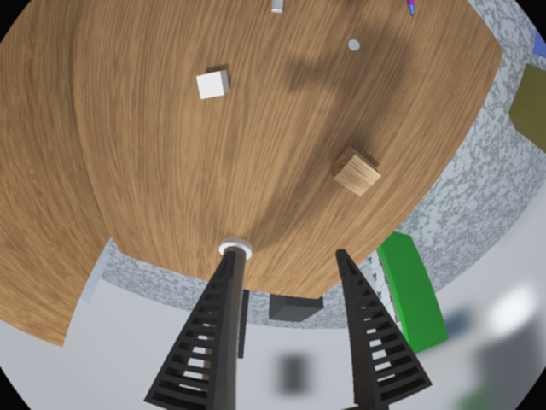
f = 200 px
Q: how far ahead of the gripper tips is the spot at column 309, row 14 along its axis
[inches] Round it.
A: 10 in
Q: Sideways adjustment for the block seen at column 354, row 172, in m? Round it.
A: 0.14 m to the right
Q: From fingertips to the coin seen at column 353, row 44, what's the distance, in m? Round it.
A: 0.31 m
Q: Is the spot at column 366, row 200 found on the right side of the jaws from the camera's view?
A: Yes
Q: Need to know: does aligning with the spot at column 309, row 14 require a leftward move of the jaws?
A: No
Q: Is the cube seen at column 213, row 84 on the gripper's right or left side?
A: Left
